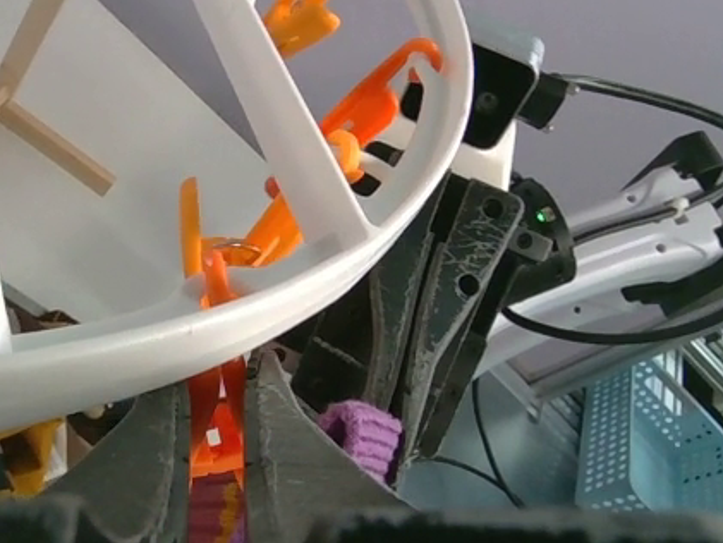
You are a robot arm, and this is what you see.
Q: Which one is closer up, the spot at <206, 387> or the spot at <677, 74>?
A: the spot at <206, 387>
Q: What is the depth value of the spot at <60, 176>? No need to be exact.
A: roughly 696 mm
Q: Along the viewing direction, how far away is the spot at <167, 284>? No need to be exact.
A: roughly 722 mm
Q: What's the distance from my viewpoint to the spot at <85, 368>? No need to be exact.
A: roughly 114 mm
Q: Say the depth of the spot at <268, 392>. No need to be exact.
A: roughly 116 mm
